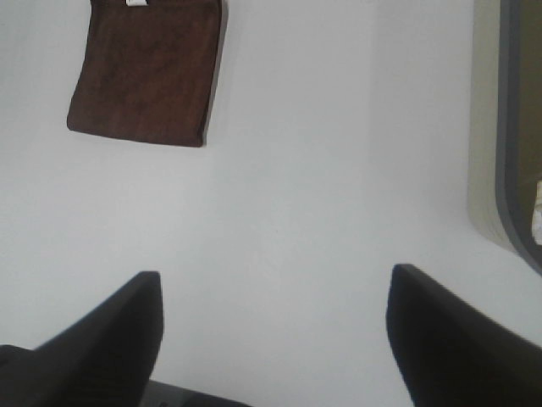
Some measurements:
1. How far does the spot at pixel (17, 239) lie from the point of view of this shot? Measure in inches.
20.2
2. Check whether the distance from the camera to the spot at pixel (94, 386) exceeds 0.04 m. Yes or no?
yes
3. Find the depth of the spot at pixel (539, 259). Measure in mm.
217
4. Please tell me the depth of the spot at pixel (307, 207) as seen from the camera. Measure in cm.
40.9
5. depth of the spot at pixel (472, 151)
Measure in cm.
37.2
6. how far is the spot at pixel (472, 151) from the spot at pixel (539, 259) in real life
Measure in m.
0.175
